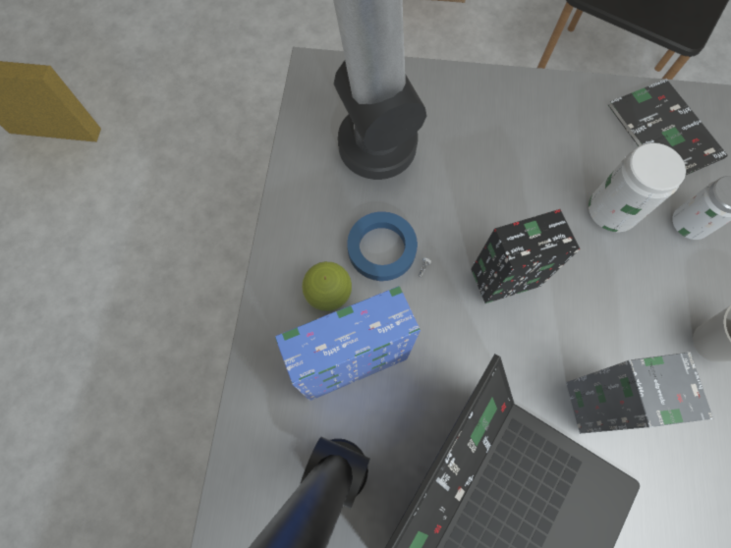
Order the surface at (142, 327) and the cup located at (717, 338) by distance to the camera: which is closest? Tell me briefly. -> The cup located at (717, 338).
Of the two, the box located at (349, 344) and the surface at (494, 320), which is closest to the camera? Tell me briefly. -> The box located at (349, 344) sits closer.
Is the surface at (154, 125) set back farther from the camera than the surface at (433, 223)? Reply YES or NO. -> YES
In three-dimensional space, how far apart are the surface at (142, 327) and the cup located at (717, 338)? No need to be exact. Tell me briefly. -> Around 1.58 meters.
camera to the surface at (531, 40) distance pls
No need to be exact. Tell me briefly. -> It's roughly 2.11 meters from the lens.
